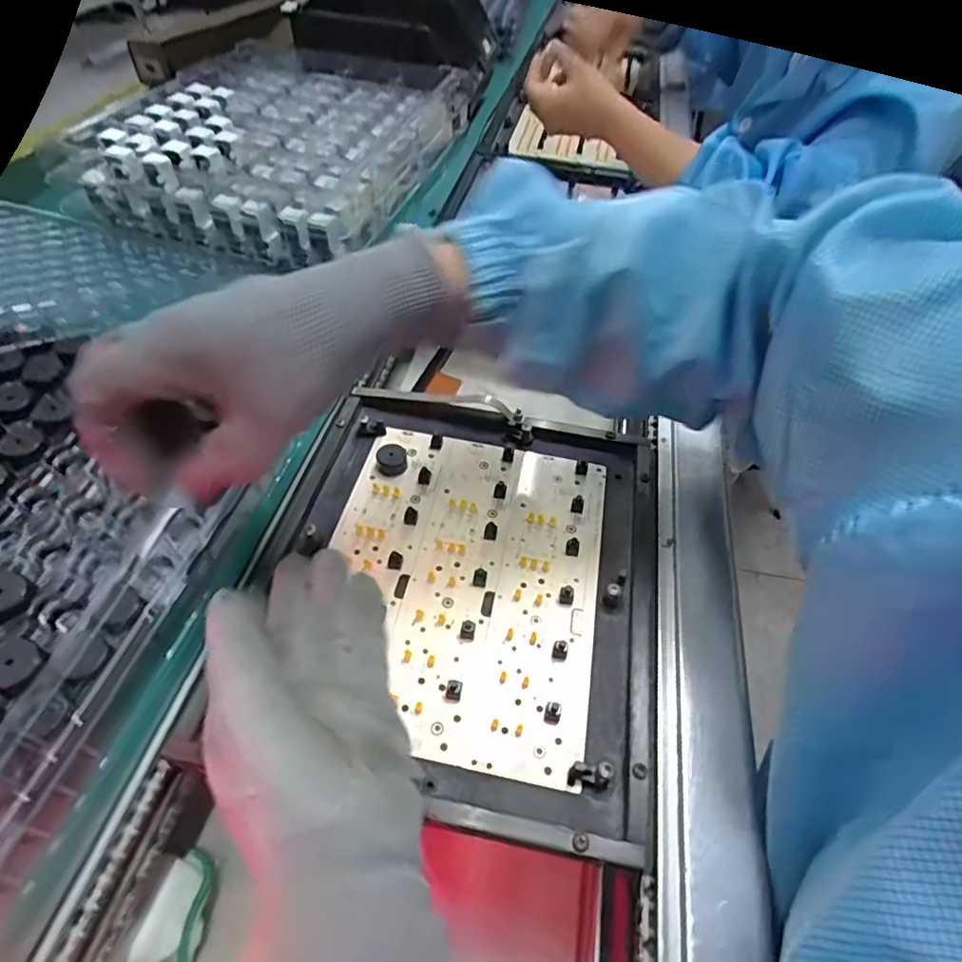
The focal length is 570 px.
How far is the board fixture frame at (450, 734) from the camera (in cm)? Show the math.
Endpoints: (453, 399), (453, 828)
Actual size ≈ 26.3 cm
Size in pixels = 828 − 399 = 429 px
Distance = focal length × actual size ÷ size in pixels = 570 × 26.3 ÷ 429 = 34.9 cm
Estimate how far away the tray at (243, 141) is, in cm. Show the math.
Endpoints: (66, 136), (424, 180)
Actual size ≈ 38.7 cm
Size in pixels = √((424 − 66)² + (180 − 136)²) = 361 px
Distance = focal length × actual size ÷ size in pixels = 570 × 38.7 ÷ 361 = 61.1 cm
